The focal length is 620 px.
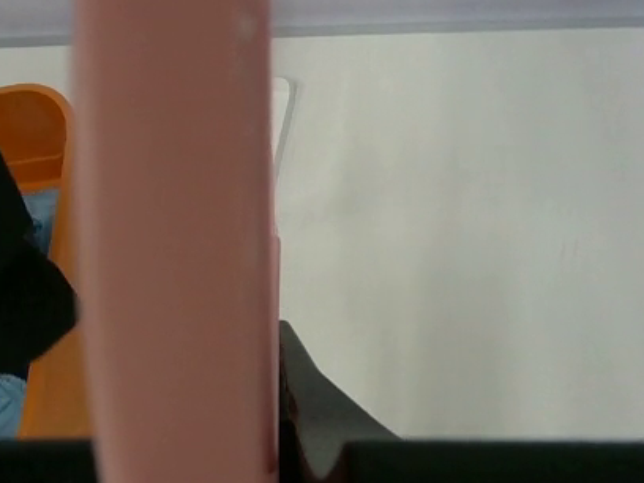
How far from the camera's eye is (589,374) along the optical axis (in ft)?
1.744

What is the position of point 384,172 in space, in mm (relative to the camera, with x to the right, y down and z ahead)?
(62, -70, 641)

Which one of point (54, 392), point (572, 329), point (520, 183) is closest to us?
point (54, 392)

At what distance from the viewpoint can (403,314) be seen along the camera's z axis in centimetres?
57.8

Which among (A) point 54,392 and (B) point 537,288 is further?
(B) point 537,288

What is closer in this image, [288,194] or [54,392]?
[54,392]

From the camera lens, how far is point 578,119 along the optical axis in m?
0.629

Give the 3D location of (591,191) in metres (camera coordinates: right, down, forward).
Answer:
(0.247, -0.046, 0.596)

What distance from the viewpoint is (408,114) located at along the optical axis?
2.183ft

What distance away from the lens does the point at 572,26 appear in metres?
0.674

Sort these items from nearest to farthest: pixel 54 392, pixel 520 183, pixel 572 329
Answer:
1. pixel 54 392
2. pixel 572 329
3. pixel 520 183

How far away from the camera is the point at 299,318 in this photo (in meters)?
0.593

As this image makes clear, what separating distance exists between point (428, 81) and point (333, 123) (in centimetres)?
11.0

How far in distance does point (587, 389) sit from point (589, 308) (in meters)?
0.070

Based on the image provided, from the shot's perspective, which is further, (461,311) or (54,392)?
(461,311)

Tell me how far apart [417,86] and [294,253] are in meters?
0.227

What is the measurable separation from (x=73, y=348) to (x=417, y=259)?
0.320 metres

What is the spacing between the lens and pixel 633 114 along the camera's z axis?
62.0 centimetres

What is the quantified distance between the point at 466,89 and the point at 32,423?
0.521 metres

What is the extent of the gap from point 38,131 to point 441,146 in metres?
0.412

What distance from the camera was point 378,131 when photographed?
66.3 centimetres

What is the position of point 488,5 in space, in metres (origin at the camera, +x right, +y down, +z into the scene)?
(0.177, -0.253, 0.685)

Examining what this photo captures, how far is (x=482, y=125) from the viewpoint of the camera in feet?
2.114
